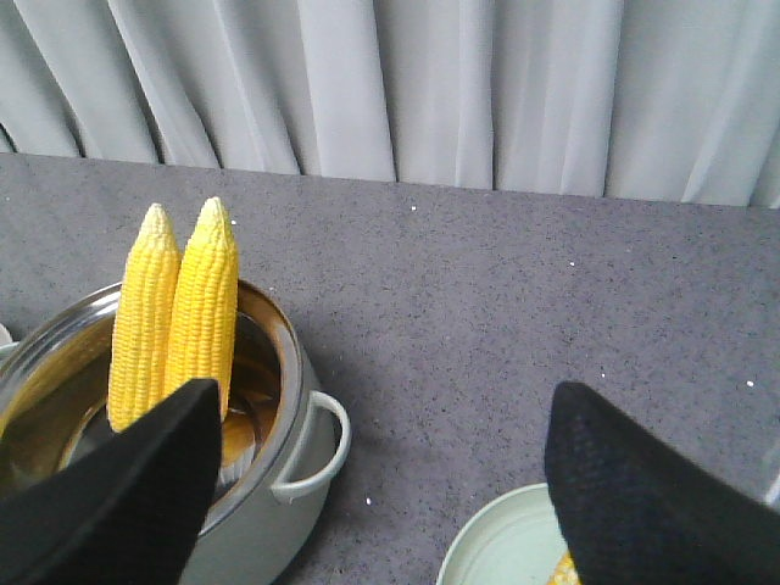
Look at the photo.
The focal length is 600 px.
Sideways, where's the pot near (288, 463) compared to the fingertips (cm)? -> 6.2cm to the left
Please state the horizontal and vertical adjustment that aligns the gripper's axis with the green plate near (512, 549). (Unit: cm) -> 8.9cm to the right, 26.7cm down
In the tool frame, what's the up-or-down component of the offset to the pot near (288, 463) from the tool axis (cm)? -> 17.6cm down
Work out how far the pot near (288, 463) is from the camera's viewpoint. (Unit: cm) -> roughly 37.9cm
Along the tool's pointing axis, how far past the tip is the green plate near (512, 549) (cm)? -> roughly 22.9cm
